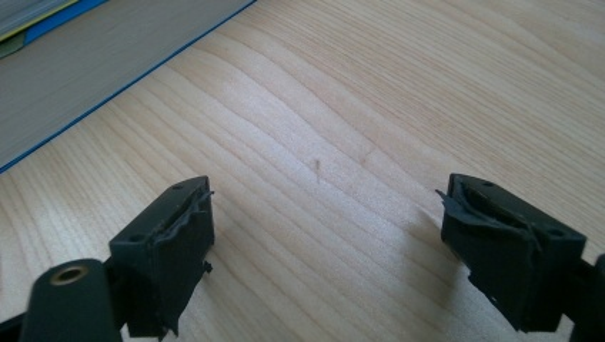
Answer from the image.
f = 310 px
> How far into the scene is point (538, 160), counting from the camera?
11.8 cm
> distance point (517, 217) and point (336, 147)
6.7 cm
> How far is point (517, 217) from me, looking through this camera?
6.4 cm
